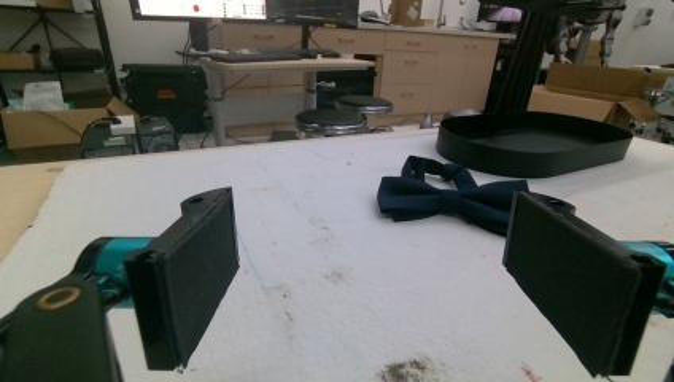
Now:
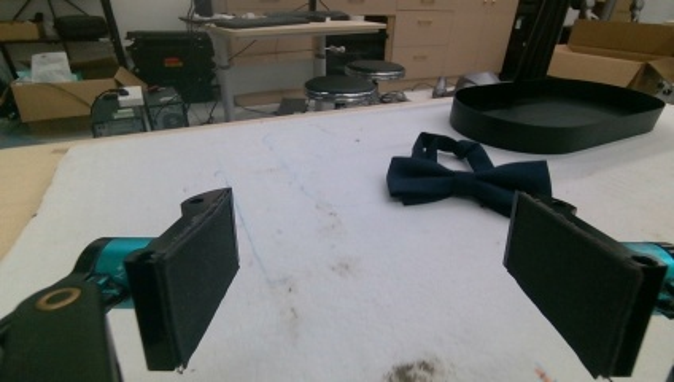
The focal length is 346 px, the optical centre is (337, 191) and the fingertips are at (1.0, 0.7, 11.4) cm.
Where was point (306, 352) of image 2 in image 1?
[301, 352]
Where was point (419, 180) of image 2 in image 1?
[408, 197]
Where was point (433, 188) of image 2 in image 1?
[421, 205]
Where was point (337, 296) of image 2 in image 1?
[331, 302]
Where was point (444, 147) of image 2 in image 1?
[431, 170]
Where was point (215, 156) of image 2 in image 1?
[211, 175]
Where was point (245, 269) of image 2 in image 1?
[241, 277]
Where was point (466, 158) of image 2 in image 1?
[452, 180]
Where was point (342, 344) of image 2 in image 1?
[336, 345]
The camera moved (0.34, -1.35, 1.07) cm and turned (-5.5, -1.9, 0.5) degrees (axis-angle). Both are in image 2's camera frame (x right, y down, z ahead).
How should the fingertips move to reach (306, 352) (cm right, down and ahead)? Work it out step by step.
Match in image 1: (301, 352)
Lens distortion: small
Corrected for the turn = (301, 352) rotated by (5.5, 1.9, -0.5) degrees = (315, 313)
Shift in y = 313 − 352 = -39 px
Pixels from centre = 313 − 191 = 122 px
Depth = (focal length × move down − pixels from centre × move ahead) / shift = (346 × (-1.35) − 122 × 1.07) / (-39) = (-467.1 − 130.54) / (-39) = -597.64 / (-39) = 15.3 cm
Right of the camera = (x − centre x) × depth / focal length = (306 − 337) × 15.3 / 346 = -1.4 cm
Down from the camera = (y − centre y) × depth / focal length = (352 − 191) × 15.3 / 346 = 7.1 cm
From the fingertips = (right, down, depth) − fingertips = (-1.4, 7.1, 15.3) − (1.0, 0.7, 11.4) = (-2.4, 6.4, 3.9) cm
Between the fingers? no
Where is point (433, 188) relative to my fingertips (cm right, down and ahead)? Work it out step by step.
Match in image 1: (421, 205)
Lens distortion: small
Corrected for the turn = (421, 205) rotated by (5.5, 1.9, -0.5) degrees = (433, 171)
Shift in y = 171 − 188 = -17 px
Pixels from centre = 171 − 191 = -20 px
Depth = (focal length × move down − pixels from centre × move ahead) / shift = (346 × (-1.35) − (-20) × 1.07) / (-17) = (-467.1 − (-21.4)) / (-17) = -445.7 / (-17) = 26.2 cm
Right of the camera = (x − centre x) × depth / focal length = (433 − 337) × 26.2 / 346 = 7.3 cm
Down from the camera = (y − centre y) × depth / focal length = (188 − 191) × 26.2 / 346 = -0.2 cm
From the fingertips = (right, down, depth) − fingertips = (7.3, -0.2, 26.2) − (1.0, 0.7, 11.4) = (6.3, -0.9, 14.8) cm
Between the fingers? no
